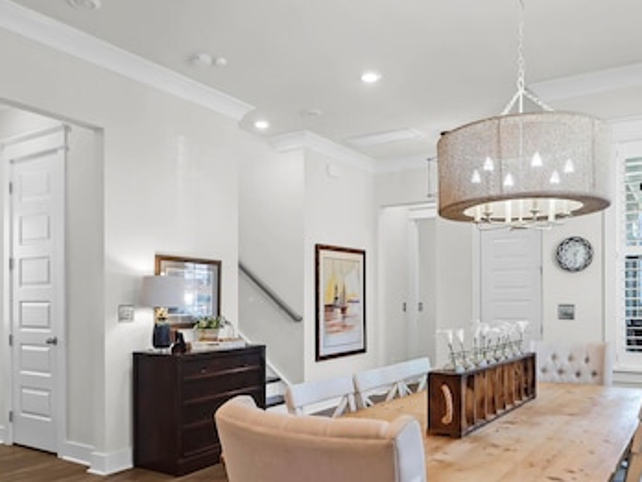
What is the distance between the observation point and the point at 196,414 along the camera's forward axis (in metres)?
4.19

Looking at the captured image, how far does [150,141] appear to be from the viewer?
463cm

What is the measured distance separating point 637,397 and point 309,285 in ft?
12.6

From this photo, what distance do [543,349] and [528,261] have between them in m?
1.85

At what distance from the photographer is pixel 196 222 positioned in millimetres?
4941

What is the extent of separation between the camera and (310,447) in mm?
1178

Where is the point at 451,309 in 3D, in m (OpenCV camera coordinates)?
(1.43, 0.76, 6.08)

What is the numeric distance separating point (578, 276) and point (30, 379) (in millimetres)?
4647

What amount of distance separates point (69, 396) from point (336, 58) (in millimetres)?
3295

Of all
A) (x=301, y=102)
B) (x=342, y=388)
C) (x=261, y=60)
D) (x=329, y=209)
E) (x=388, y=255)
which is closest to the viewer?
(x=342, y=388)

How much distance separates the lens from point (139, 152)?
4541 mm

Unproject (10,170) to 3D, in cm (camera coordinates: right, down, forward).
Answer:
(-265, -57, 520)

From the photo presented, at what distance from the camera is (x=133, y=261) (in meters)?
4.43

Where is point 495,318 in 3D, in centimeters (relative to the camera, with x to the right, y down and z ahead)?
(177, 79, 558)

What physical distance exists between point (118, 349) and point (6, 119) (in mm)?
2412

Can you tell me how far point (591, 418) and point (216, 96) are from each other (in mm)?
3950

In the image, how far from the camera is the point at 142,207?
4.53m

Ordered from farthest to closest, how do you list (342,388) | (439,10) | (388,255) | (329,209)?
(388,255) > (329,209) > (439,10) > (342,388)

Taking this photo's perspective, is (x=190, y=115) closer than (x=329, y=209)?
Yes

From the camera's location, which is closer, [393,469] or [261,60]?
[393,469]

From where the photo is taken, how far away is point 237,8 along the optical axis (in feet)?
12.2

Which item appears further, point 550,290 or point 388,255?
point 388,255

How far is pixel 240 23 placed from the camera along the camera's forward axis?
154 inches
